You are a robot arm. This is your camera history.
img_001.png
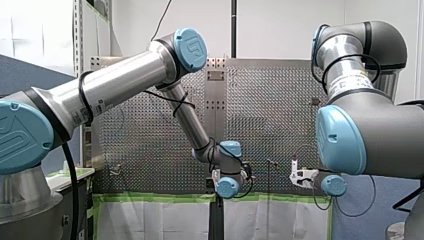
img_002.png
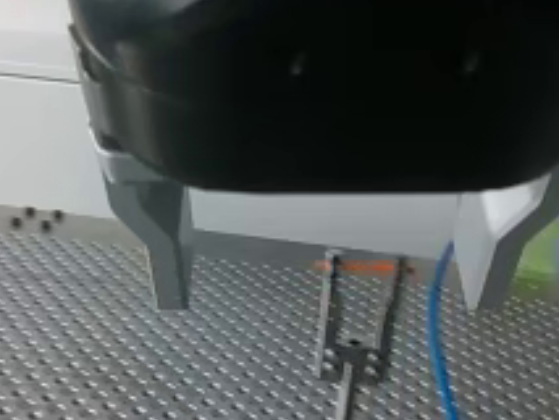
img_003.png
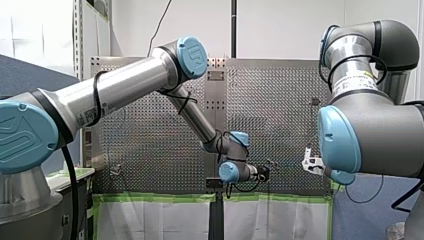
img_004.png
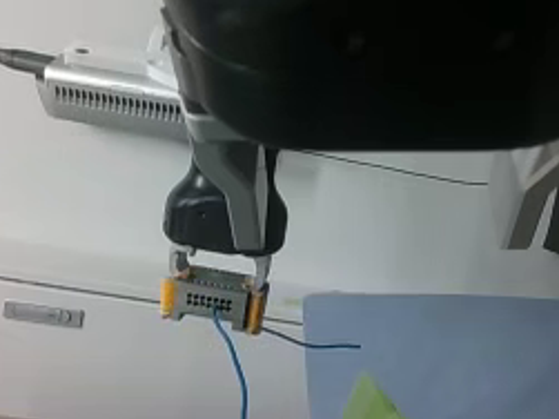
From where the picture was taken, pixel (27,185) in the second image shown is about 128.8 cm away.
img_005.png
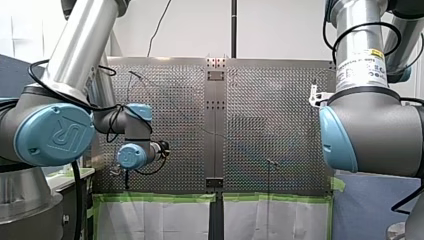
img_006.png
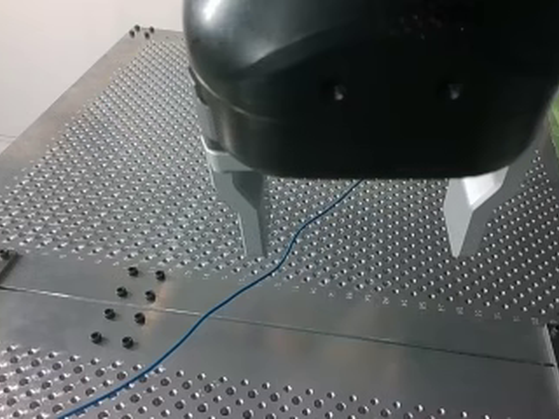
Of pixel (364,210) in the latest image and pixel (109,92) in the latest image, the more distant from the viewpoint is pixel (109,92) in the latest image.
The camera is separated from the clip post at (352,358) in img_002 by 35.4 cm.
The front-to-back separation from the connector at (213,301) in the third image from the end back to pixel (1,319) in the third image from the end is 63.7 cm.
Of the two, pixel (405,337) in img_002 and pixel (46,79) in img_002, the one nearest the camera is pixel (405,337) in img_002.
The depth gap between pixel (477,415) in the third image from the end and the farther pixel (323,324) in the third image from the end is 17.8 cm.
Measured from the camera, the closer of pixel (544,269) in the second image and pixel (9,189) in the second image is pixel (544,269) in the second image.
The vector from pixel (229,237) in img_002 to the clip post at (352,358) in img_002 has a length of 42.3 cm.
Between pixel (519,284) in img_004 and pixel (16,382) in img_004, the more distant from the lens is pixel (519,284) in img_004.
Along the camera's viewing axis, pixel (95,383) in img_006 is 48.5 cm out.
